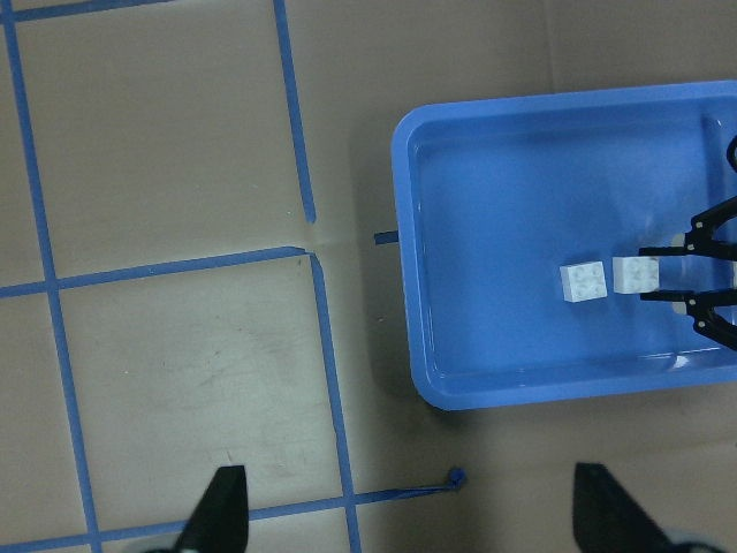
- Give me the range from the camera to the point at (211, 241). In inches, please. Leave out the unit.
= 19.3
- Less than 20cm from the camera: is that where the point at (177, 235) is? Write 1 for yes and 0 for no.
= 0
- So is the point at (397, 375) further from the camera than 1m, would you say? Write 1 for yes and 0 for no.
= 0
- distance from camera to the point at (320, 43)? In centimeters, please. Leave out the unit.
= 48.4
